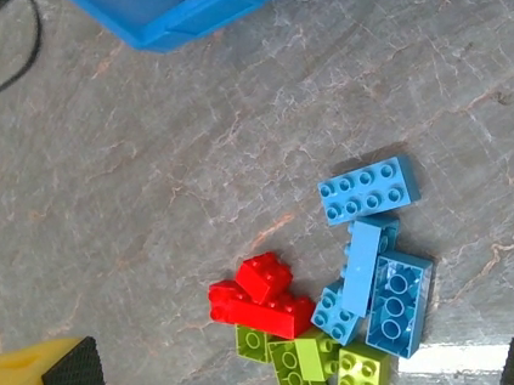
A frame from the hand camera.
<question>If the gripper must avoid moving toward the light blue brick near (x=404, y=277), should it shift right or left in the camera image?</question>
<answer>Left</answer>
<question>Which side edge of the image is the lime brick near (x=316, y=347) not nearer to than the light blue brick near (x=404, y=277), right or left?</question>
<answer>Right</answer>
